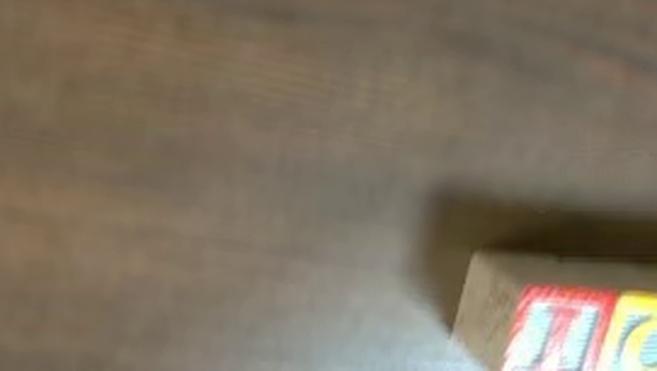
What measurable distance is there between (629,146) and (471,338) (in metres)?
0.075

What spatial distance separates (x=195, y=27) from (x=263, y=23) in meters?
0.018

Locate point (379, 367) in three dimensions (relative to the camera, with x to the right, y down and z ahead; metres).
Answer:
(0.015, 0.057, 0.243)

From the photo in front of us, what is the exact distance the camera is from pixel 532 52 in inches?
9.10

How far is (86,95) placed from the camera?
0.652ft

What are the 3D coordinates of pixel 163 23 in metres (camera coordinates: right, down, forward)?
(-0.042, -0.041, 0.200)

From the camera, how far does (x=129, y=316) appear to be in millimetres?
216

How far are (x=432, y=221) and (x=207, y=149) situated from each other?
7.0 cm

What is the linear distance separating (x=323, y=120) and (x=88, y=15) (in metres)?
0.067

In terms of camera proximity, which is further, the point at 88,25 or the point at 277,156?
the point at 277,156

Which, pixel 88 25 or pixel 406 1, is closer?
pixel 88 25

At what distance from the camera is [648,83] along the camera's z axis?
24.4cm

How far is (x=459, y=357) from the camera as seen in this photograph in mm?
251

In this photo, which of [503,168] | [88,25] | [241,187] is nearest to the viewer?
[88,25]

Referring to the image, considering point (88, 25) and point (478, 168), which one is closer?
point (88, 25)

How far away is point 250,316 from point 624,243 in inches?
4.74

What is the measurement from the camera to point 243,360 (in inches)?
9.03

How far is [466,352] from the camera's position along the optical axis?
0.251m

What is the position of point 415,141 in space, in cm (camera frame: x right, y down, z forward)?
(2.4, -1.2, 22.8)

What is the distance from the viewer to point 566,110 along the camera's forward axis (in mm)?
238

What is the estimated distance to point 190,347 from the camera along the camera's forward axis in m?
0.224

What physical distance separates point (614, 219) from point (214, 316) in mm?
127

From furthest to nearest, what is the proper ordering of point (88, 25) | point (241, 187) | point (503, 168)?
point (503, 168) → point (241, 187) → point (88, 25)
